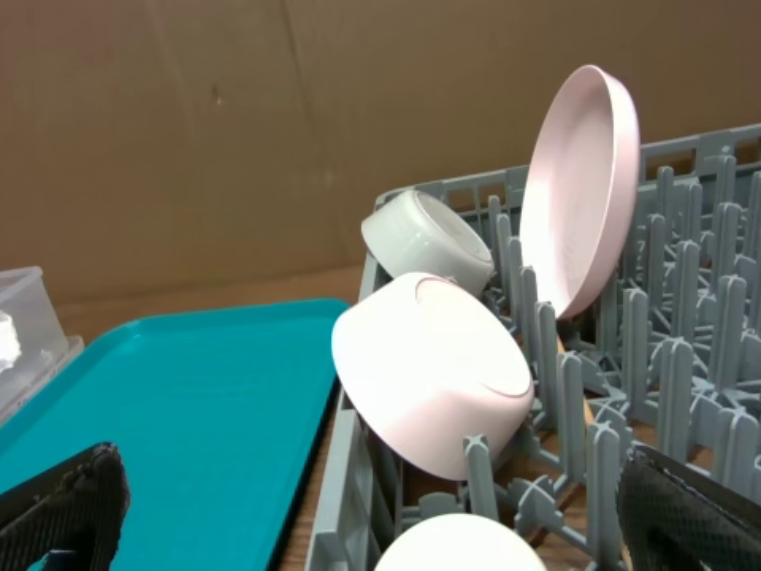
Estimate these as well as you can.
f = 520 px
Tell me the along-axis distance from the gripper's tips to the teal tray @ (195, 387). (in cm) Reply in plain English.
The teal tray: 31.4 cm.

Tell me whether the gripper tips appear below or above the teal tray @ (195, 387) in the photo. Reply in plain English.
In the photo, the gripper tips are below the teal tray @ (195, 387).

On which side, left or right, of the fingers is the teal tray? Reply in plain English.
Looks like left.

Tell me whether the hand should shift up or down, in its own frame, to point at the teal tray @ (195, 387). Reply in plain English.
Go down.

